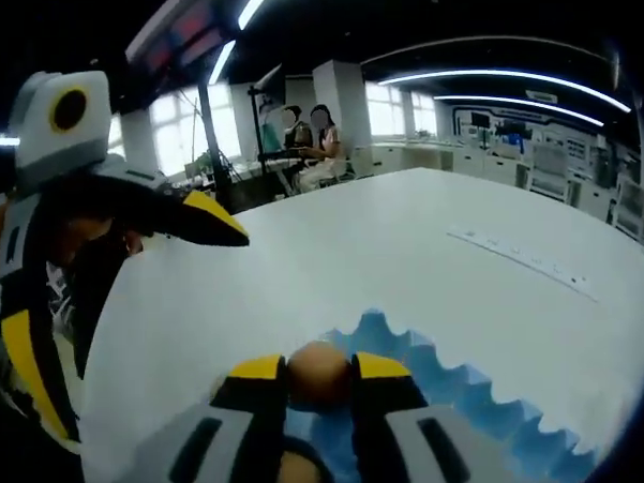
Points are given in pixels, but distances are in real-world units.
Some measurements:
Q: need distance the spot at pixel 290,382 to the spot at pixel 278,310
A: 126 millimetres
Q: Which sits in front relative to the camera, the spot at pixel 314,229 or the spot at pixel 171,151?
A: The spot at pixel 314,229
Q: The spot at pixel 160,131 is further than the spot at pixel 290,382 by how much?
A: 2808 millimetres
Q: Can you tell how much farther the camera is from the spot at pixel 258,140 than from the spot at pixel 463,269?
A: 1361 millimetres
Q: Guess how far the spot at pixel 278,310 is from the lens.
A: 220 millimetres
